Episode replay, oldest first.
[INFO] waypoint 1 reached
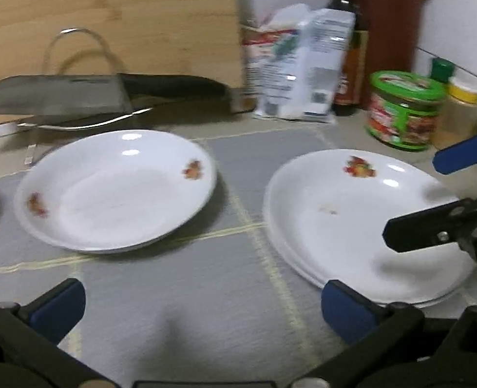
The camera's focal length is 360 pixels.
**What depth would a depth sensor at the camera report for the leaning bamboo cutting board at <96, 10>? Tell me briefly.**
It's about 0.358 m away.

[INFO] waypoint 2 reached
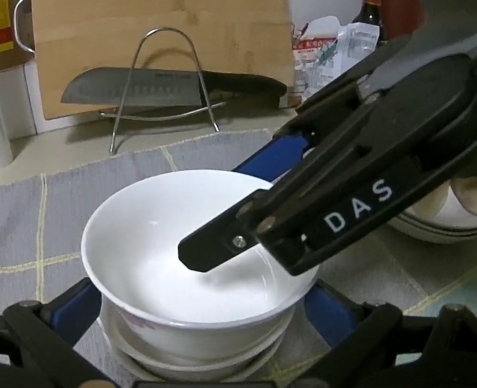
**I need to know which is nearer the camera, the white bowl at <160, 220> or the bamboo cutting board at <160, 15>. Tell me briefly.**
The white bowl is closest.

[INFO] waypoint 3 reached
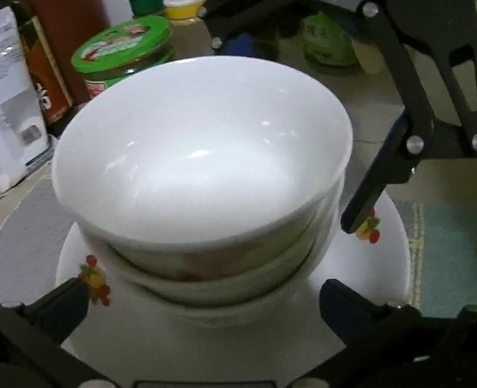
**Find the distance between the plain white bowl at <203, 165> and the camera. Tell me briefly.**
The camera is 0.171 m from the plain white bowl at <203, 165>.

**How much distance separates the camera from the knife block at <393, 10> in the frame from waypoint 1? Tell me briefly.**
0.442 m or so.

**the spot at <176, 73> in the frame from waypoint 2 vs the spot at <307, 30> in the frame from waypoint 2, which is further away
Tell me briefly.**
That would be the spot at <307, 30> in the frame from waypoint 2.

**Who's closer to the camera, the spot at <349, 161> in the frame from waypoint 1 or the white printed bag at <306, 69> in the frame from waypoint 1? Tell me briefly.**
The nearer one is the spot at <349, 161> in the frame from waypoint 1.

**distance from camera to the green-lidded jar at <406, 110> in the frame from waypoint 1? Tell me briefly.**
It's 0.406 m away.

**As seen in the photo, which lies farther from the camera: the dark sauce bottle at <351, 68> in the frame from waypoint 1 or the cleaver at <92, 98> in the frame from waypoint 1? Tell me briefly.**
The dark sauce bottle is the farther one.

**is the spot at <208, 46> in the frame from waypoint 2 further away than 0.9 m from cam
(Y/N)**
N

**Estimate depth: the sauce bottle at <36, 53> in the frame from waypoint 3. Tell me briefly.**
0.294 m, roughly.

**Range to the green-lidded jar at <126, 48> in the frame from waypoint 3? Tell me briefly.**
Around 0.295 m.

